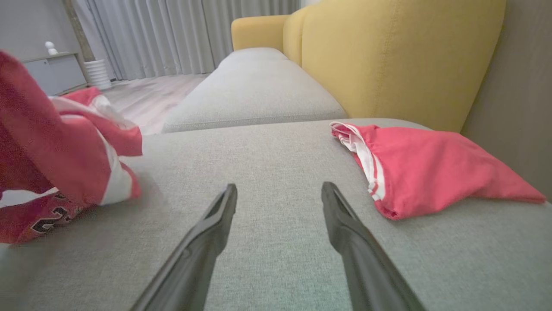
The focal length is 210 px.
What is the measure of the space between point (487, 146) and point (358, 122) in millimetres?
412

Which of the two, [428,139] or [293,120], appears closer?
[428,139]

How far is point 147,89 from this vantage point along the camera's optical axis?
2631 mm

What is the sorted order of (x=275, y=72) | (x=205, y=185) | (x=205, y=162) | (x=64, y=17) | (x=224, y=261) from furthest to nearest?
(x=64, y=17) > (x=275, y=72) > (x=205, y=162) > (x=205, y=185) > (x=224, y=261)

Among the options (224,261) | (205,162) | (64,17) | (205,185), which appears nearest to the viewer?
(224,261)

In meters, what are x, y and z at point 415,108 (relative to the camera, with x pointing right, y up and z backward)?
(0.366, 0.168, -0.550)

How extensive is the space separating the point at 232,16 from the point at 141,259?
12.402 ft

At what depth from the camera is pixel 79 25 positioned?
2463mm

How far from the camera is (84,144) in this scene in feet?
0.571

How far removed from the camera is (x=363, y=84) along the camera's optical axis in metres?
0.573

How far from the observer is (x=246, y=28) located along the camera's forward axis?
2426mm

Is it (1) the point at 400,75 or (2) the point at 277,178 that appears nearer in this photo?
(2) the point at 277,178

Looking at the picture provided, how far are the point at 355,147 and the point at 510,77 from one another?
0.517 meters

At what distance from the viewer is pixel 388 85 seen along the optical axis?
1.724 feet

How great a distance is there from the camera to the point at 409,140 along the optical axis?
0.273m

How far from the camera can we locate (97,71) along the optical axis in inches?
102.44

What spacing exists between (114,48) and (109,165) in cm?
421.0

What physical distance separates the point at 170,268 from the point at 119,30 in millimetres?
4312

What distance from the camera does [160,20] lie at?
3.023m

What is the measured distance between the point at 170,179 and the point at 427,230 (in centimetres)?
28.5

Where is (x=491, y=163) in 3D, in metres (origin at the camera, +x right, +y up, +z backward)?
(0.273, 0.011, -0.258)

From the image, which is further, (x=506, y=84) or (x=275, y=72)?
(x=275, y=72)

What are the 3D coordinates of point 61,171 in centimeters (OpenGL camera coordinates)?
(-17.6, 0.1, -16.7)
